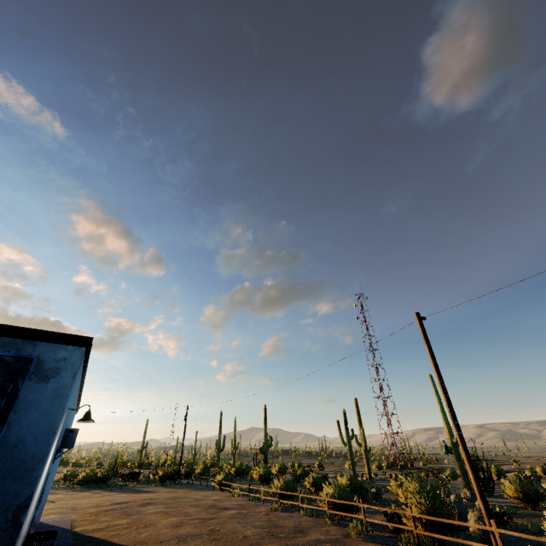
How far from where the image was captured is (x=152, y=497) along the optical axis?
2109 cm

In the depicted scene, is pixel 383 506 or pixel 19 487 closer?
pixel 19 487

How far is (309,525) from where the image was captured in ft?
40.6

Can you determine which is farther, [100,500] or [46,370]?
[100,500]

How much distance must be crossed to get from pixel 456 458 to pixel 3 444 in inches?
1352

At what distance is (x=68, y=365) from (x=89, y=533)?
33.4ft

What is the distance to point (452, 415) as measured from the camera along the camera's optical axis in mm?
9438

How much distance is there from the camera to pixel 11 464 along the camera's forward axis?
17.4 ft

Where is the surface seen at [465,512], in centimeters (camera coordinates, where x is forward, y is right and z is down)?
(1270, 895, 1113)

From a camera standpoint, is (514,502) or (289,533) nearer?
(289,533)

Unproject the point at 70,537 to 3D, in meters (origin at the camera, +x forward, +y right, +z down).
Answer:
(10.54, -7.82, 10.23)

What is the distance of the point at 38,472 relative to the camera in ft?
17.8

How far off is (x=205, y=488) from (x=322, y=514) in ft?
63.4

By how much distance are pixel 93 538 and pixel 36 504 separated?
18.0 ft

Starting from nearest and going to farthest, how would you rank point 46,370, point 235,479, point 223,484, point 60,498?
point 46,370 → point 60,498 → point 223,484 → point 235,479

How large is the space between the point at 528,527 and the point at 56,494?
114 ft

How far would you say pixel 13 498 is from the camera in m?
5.11

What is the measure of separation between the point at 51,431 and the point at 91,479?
3528 cm

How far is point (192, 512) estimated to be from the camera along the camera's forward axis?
597 inches

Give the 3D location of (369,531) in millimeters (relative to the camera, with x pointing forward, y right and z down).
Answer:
(10781, 3824, 10225)

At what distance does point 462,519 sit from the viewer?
12445 millimetres

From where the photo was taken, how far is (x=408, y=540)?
375 inches

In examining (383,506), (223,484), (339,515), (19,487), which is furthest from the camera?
(223,484)
